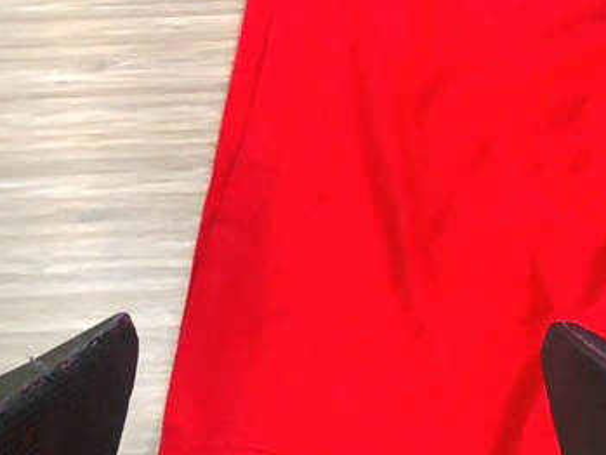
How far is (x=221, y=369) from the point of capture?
1.057 ft

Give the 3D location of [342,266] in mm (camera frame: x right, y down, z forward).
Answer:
(19, 18, 316)

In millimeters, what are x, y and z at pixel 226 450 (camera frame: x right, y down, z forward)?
(-36, 106, 324)

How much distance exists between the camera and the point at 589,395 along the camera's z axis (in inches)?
4.64

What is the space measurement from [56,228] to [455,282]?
0.614 feet

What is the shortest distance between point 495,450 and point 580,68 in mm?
183

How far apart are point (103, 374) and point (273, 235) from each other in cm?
19.1

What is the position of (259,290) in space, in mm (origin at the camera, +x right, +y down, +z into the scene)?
(-20, 30, 320)

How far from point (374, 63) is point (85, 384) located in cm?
22.6

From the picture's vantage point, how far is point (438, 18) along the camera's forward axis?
30.7 centimetres

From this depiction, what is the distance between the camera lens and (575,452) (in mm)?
124

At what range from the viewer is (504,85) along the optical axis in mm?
306

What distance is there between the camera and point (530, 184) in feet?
1.009

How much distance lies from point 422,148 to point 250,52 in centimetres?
8.9

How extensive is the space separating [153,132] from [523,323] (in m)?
0.193

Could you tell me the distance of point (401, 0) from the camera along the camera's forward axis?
1.009ft

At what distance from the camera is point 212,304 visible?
0.321 metres

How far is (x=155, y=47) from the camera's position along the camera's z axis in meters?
0.319
